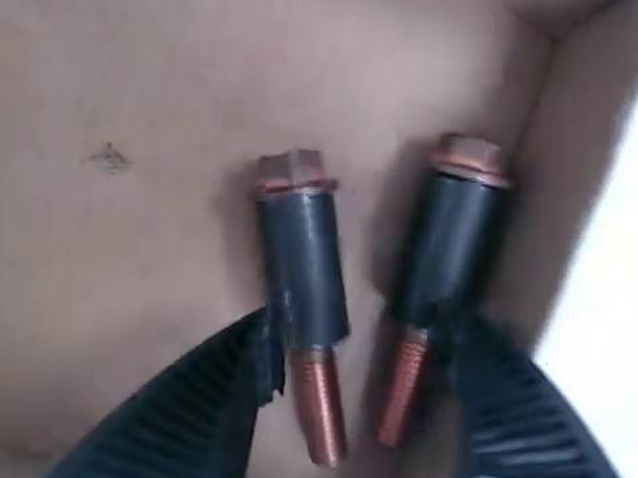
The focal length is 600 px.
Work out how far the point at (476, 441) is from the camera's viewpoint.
8.9cm

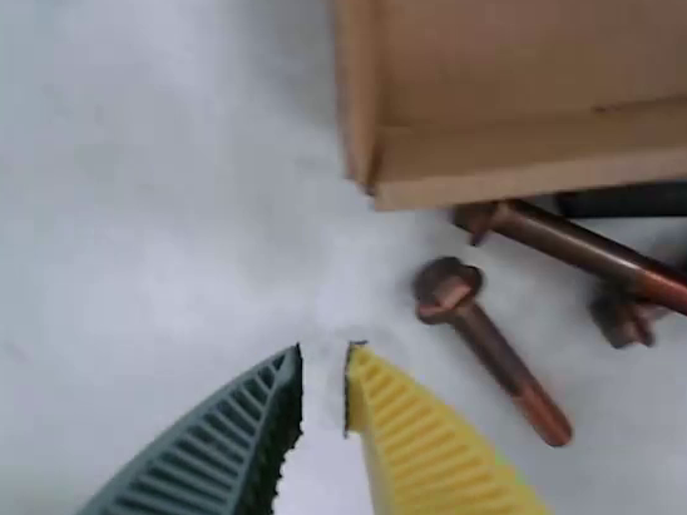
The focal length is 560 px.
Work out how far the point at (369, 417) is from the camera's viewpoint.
10.6cm

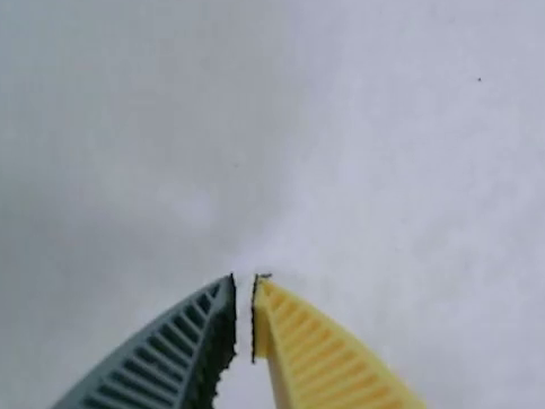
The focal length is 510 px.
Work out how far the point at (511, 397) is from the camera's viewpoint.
17.0cm

